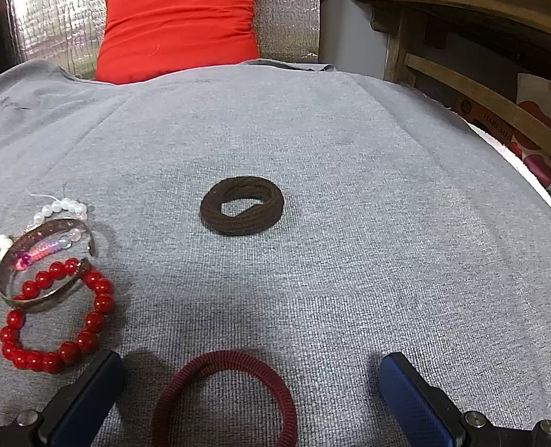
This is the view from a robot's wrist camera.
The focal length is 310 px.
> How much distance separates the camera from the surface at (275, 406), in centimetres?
9.3 cm.
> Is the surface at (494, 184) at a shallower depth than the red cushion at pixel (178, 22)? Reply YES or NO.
YES.
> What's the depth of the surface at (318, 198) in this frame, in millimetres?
187 mm.
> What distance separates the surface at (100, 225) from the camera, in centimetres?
16.0 cm.
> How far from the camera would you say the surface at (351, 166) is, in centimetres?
21.9 cm.
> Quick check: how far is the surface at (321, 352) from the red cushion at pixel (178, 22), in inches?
30.5 in.
